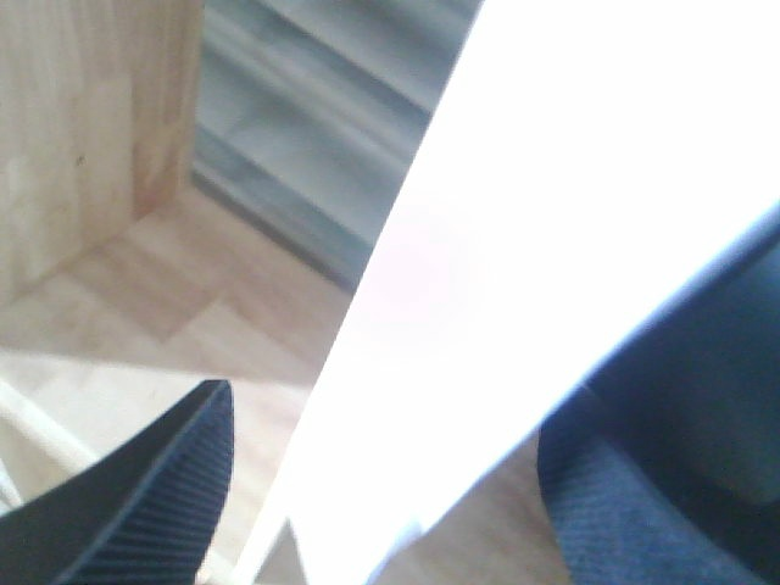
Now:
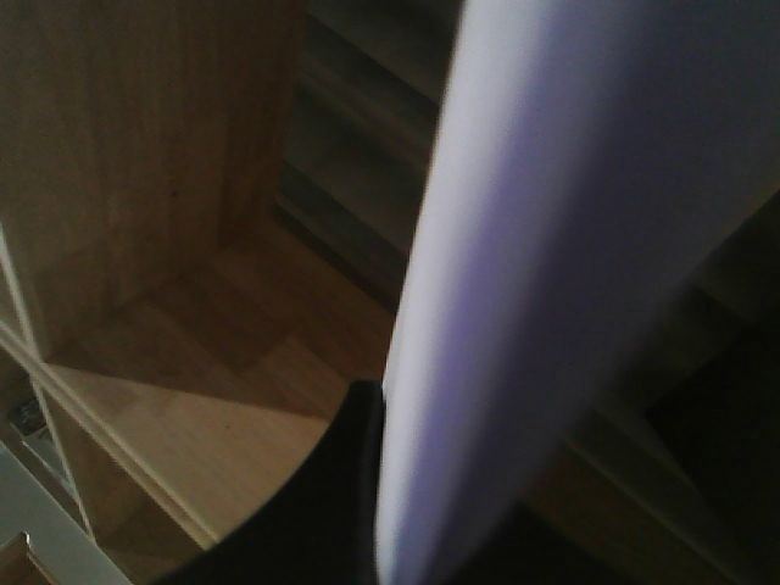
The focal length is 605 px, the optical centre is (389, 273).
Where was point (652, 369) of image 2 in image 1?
hidden
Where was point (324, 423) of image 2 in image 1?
[253, 387]
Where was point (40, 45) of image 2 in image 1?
out of view
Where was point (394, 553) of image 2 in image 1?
moved
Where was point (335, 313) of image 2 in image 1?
[262, 277]
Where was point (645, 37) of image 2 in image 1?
out of view
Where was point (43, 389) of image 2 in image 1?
out of view
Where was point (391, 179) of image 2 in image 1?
[311, 141]
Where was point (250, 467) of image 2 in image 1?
hidden
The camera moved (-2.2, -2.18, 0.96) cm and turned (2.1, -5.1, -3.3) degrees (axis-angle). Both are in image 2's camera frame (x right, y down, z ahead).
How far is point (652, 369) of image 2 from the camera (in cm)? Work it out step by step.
Same point in image 1: hidden, so can't triangulate
Depth by eye ≈ 60.6 cm
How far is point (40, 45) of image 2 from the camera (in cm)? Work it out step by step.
Same point in image 1: out of view, so can't triangulate
Depth by eye ≈ 35.9 cm
